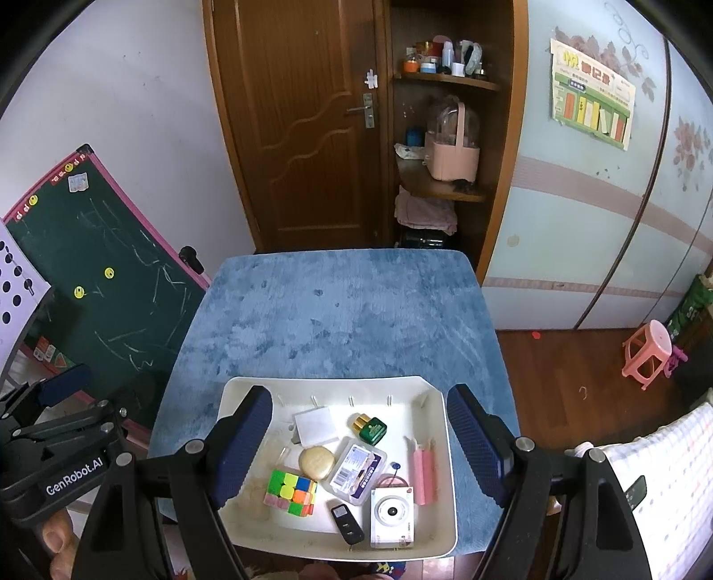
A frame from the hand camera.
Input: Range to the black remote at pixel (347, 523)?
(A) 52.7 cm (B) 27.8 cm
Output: (B)
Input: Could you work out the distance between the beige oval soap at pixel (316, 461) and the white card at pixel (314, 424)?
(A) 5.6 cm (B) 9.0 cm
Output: (A)
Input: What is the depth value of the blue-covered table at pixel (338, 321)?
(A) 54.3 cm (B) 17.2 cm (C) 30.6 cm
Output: (A)
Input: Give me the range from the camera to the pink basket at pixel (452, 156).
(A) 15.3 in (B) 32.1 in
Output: (B)
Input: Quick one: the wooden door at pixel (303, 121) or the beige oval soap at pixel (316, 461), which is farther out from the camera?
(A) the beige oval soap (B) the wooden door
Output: (B)
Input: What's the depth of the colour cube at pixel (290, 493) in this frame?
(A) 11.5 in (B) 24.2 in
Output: (A)
